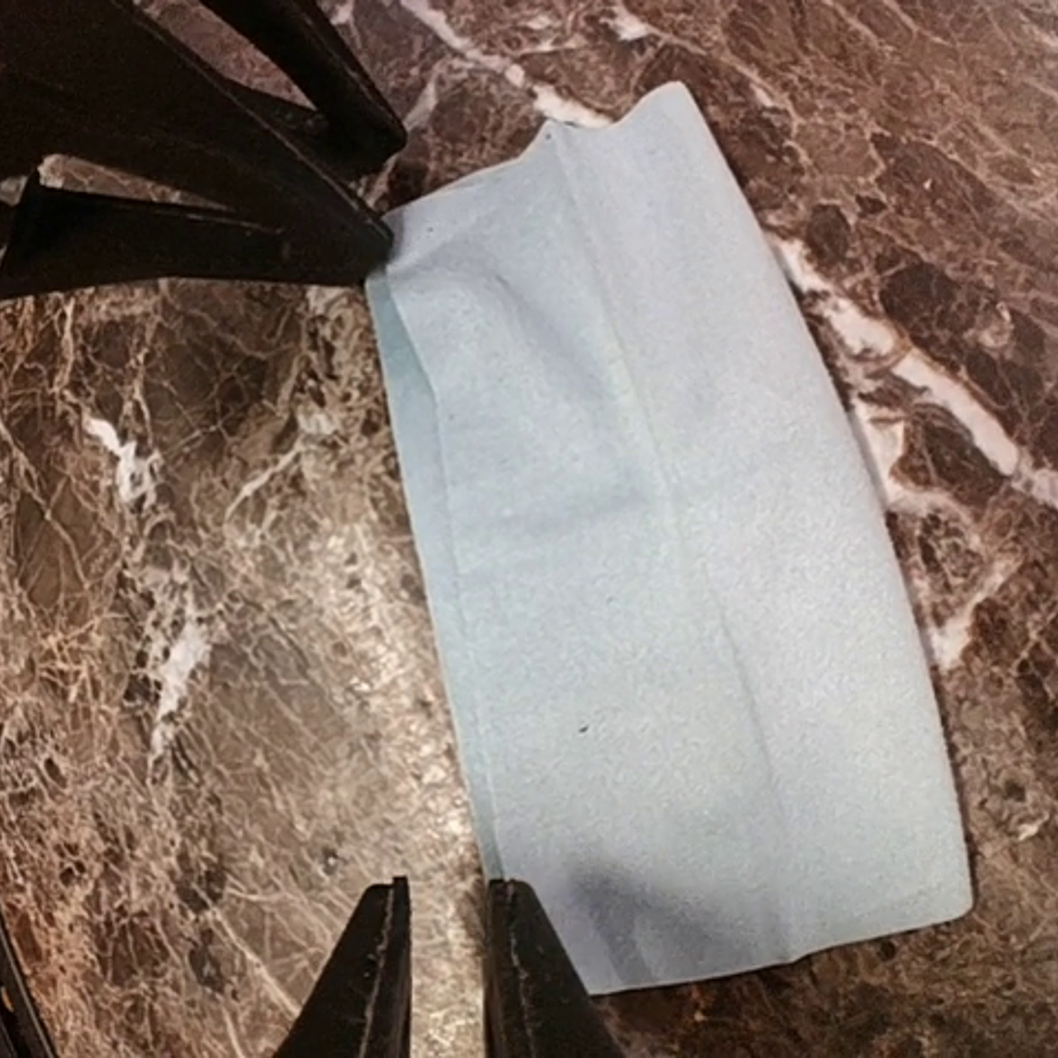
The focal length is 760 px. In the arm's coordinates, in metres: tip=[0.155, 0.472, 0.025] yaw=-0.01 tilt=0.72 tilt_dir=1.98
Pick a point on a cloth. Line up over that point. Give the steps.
Cloth: at (664, 596)
Spot straight below the gripper: (447, 913)
Offset right in the image ≈ 0.029 m
Offset up in the image ≈ 0.043 m
Image right, in the arm's axes = (cos(yaw), sin(yaw)) = (cos(-0.01), sin(-0.01)) = (1.000, -0.010)
Image up, in the arm's axes = (-sin(yaw), cos(yaw)) = (0.010, 1.000)
Move = offset right × image right + offset up × image up = 0.029 × (1.000, -0.010) + 0.043 × (0.010, 1.000) = (0.029, 0.043) m
New position = tip + move = (0.155, 0.472) + (0.029, 0.043) = (0.184, 0.515) m
Length of the move = √(0.029² + 0.043²) = 0.052 m
Lined up already (within 0.02 m)? 0.052 ≥ 0.02, so no
